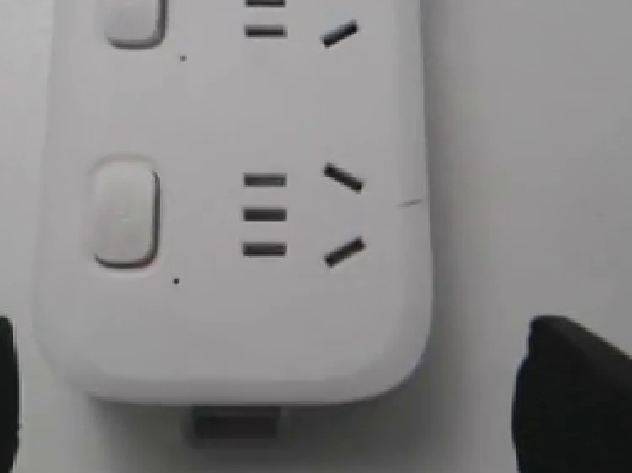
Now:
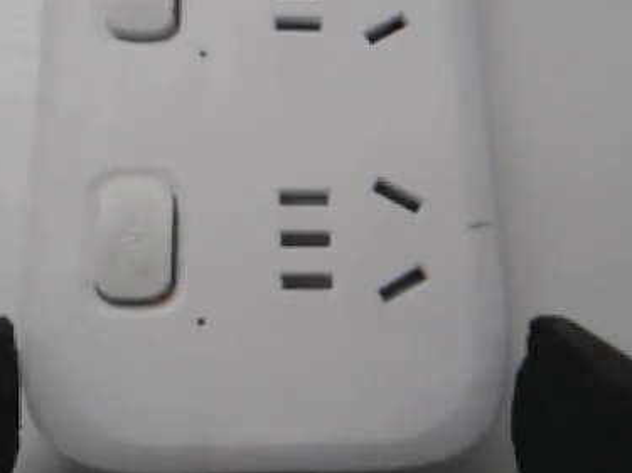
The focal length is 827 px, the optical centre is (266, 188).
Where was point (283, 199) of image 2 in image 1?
[248, 181]
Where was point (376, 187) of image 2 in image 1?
[326, 171]
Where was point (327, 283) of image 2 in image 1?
[282, 251]
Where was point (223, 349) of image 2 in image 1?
[194, 304]
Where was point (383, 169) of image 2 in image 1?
[332, 155]
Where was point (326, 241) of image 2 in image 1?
[282, 216]
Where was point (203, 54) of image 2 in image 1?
[183, 58]
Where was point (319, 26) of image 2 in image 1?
[283, 32]
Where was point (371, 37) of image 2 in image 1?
[327, 41]
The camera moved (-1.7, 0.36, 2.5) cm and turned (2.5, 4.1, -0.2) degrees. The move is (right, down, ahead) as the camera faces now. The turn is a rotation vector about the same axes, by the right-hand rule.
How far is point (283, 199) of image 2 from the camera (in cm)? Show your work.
In image 1: (248, 181)
Lens distortion: small
Without the rotation = (248, 181) rotated by (-2.5, -4.1, 0.2) degrees = (189, 217)
Disparity in x = 189 - 283 = -94 px
Pixels from centre = 189 - 266 = -77 px
Depth = (focal length * move right - pixels from centre * move ahead) / disparity = (827 * (-1.7) - (-77) * 2.5) / (-94) = (-1405.9 - (-192.5)) / (-94) = -1213.4 / (-94) = 12.9 cm
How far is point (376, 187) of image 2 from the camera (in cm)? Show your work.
In image 1: (326, 171)
Lens distortion: small
Without the rotation = (326, 171) rotated by (-2.5, -4.1, 0.2) degrees = (267, 207)
Disparity in x = 267 - 376 = -109 px
Pixels from centre = 267 - 266 = 1 px
Depth = (focal length * move right - pixels from centre * move ahead) / disparity = (827 * (-1.7) - 1 * 2.5) / (-109) = (-1405.9 - 2.5) / (-109) = -1408.4 / (-109) = 12.9 cm
